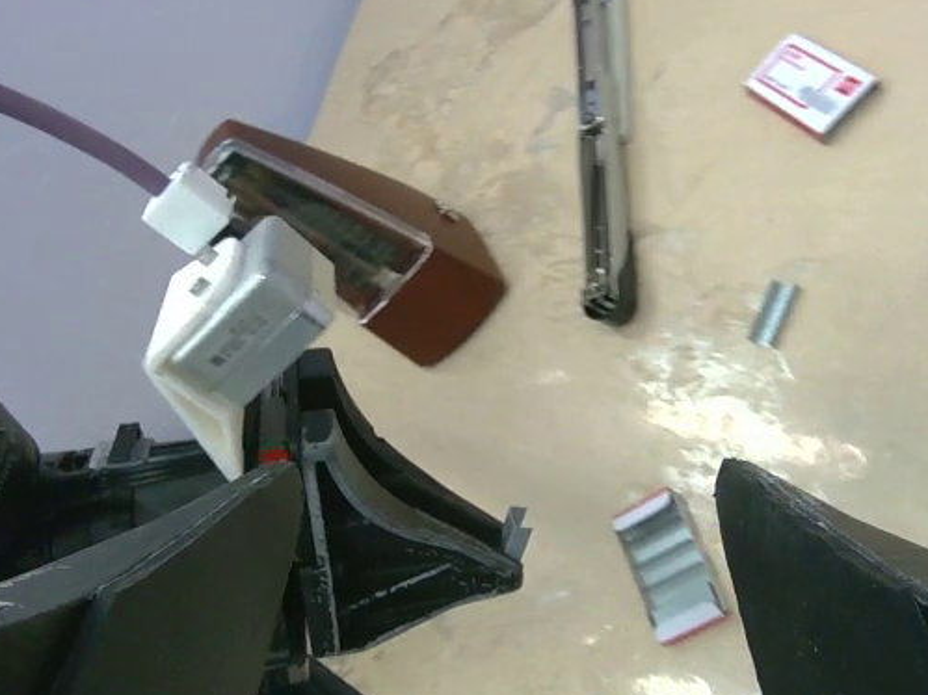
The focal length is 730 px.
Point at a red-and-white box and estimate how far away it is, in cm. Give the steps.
Position in the image: (804, 80)
Edge pixels: (787, 118), (832, 52)
Apparent size = sqrt((832 - 787)^2 + (118 - 52)^2) = 80 px
Physical size: about 4.3 cm
Depth = focal length * physical size / apparent size = 730 * 4.3 / 80 = 39.2 cm
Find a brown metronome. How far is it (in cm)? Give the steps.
Position in the image: (419, 277)
Edge pixels: (228, 121), (478, 323)
Apparent size = sqrt((478 - 228)^2 + (323 - 121)^2) = 321 px
Physical size: about 20.5 cm
Depth = focal length * physical size / apparent size = 730 * 20.5 / 321 = 46.6 cm
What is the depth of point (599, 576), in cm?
41.5
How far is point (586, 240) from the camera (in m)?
0.45
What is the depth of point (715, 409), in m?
0.40
